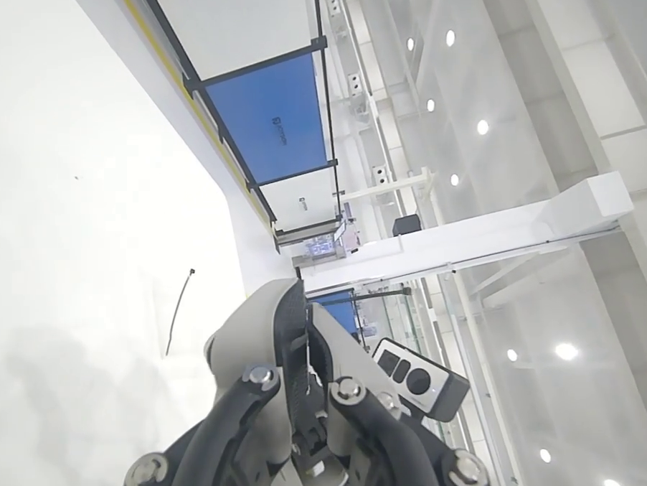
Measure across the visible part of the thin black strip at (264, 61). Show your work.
Physical size ≈ 76.5 cm
Edge pixels: (188, 88), (327, 41)
Apparent size = sqrt((327 - 188)^2 + (88 - 41)^2) = 147 px
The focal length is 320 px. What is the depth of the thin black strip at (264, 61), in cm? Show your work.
Depth = focal length * physical size / apparent size = 320 * 76.5 / 147 = 166.5 cm
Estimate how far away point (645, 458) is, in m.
2.523
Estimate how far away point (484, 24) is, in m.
3.228
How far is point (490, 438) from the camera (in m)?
4.206
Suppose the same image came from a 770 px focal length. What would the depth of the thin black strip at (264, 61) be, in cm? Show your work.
Depth = focal length * physical size / apparent size = 770 * 76.5 / 147 = 400.7 cm
